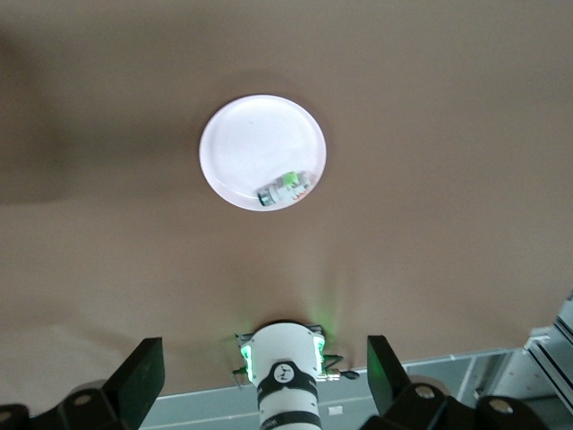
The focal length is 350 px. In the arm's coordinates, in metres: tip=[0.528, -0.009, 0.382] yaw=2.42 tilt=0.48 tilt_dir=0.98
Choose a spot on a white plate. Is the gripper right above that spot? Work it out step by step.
White plate: at (261, 138)
Spot straight below the gripper: (258, 106)
Gap right in the picture ~ 0.002 m
Gap up in the picture ~ -0.049 m
Picture right, in the arm's axes = (cos(yaw), sin(yaw)) = (cos(2.42), sin(2.42)) = (-0.751, 0.661)
Picture up, in the arm's axes = (-sin(yaw), cos(yaw)) = (-0.661, -0.751)
Move = gap right * picture right + gap up * picture up = 0.002 * (-0.751, 0.661) + (-0.049) * (-0.661, -0.751) = (0.031, 0.038) m
Goal = tip + move = (0.528, -0.009) + (0.031, 0.038) = (0.559, 0.029) m
Length of the move = sqrt(0.031**2 + 0.038**2) = 0.049 m
Lined up (within 0.02 m)? 0.049 >= 0.02, so no
